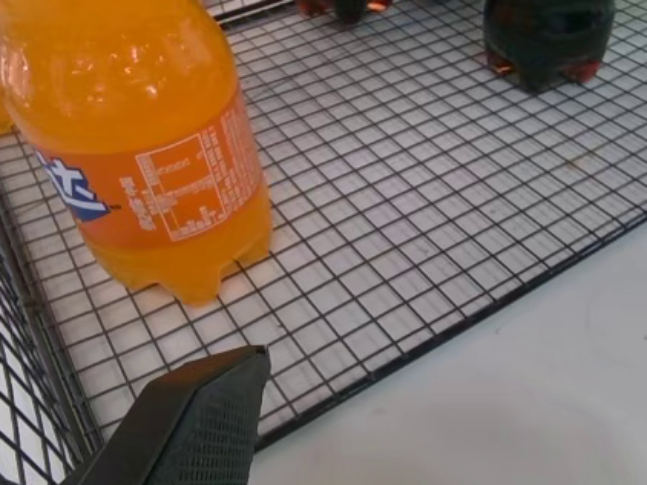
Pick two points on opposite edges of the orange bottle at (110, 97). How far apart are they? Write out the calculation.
Physical span ≈ 6.1 cm
Edges: (28, 139), (226, 38)
Span in pixels = sqrt((226 - 28)^2 + (139 - 38)^2) = 222 px
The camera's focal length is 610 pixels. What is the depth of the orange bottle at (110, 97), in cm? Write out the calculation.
Distance = focal length * physical span / span in pixels = 610 * 6.1 / 222 = 16.8 cm
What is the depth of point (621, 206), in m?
0.237
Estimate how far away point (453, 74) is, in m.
0.308
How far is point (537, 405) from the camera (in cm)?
18.1
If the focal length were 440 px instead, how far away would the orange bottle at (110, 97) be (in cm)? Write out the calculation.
Distance = focal length * physical span / span in pixels = 440 * 6.1 / 222 = 12.1 cm
